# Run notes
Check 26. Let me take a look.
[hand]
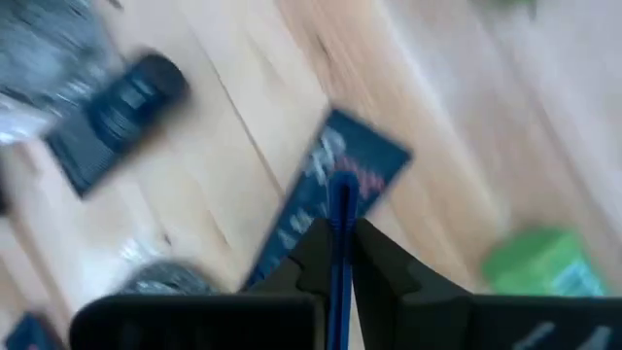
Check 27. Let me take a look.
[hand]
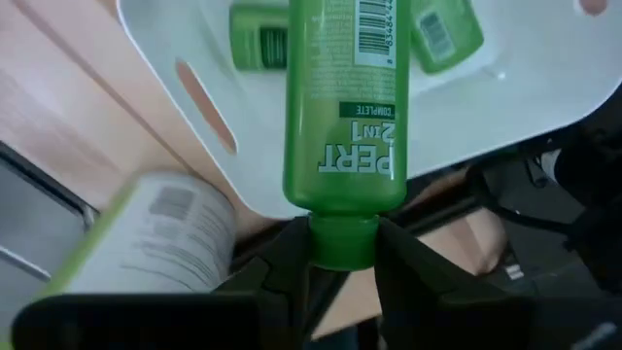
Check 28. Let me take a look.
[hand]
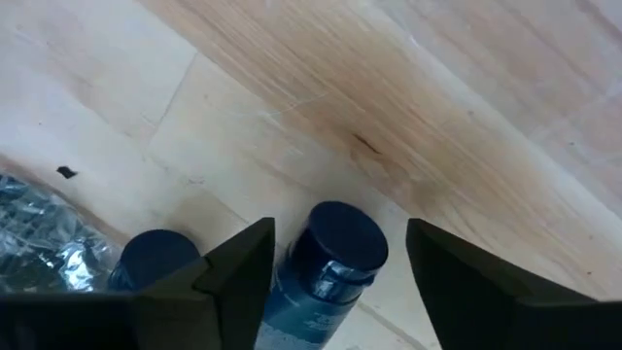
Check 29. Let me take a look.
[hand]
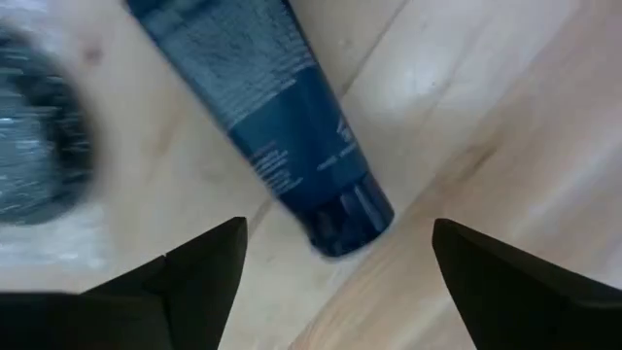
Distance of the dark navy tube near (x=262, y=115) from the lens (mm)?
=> 86
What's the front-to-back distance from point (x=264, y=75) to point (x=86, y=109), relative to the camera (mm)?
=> 22
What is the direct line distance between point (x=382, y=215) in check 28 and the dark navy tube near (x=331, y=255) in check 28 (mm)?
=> 33
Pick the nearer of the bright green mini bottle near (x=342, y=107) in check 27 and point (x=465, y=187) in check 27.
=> bright green mini bottle near (x=342, y=107) in check 27
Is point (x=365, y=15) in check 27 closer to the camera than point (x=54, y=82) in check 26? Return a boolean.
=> true
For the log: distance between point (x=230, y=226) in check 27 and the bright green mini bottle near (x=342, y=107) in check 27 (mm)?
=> 202
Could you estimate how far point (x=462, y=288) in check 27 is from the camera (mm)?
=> 61
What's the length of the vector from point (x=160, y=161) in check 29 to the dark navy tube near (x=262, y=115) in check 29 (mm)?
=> 48
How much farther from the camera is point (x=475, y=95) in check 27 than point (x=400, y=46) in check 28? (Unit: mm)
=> 105
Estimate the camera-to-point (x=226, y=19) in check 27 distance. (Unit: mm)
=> 191
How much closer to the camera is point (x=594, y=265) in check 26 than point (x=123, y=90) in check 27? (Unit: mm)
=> 76
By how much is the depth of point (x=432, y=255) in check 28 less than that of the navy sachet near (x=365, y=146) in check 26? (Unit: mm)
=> 64
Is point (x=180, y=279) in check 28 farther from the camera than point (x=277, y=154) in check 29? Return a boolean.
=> false
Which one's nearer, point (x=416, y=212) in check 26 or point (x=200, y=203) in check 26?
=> point (x=416, y=212) in check 26
